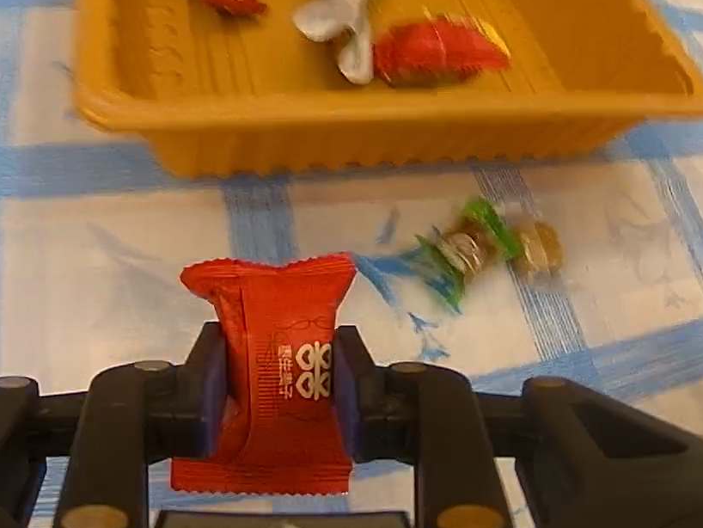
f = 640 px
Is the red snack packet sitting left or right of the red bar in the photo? Left.
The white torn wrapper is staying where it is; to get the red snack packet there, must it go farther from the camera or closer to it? Farther.
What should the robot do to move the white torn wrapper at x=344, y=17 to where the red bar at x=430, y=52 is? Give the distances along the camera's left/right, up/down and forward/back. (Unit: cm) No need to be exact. Right: 3 centimeters, down: 2 centimeters, back: 3 centimeters.
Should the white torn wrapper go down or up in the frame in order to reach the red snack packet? Down.
